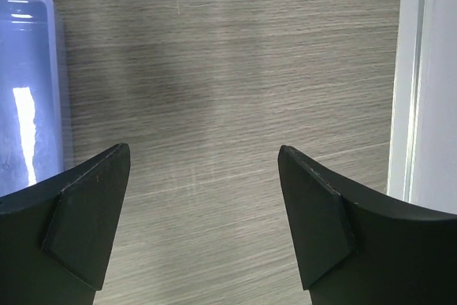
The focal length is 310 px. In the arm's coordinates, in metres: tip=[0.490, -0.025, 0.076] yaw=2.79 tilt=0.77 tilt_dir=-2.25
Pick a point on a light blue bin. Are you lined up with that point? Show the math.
Light blue bin: pixel (13, 129)
Spot straight below the gripper: (177, 130)
Error right in the picture ≈ -0.094 m
Error up in the picture ≈ 0.007 m
Picture right, in the arm's axes = (cos(yaw), sin(yaw)) = (cos(2.79), sin(2.79)) = (-0.939, 0.344)
Picture up, in the arm's axes = (-sin(yaw), cos(yaw)) = (-0.344, -0.939)
Move = error right * picture right + error up * picture up = -0.094 * (-0.939, 0.344) + 0.007 * (-0.344, -0.939) = (0.086, -0.039) m
New position = tip + move = (0.490, -0.025) + (0.086, -0.039) = (0.576, -0.064) m
Distance to move = sqrt(0.086^2 + (-0.039)^2) = 0.094 m
Lined up (within 0.02 m)? 0.094 >= 0.02, so no
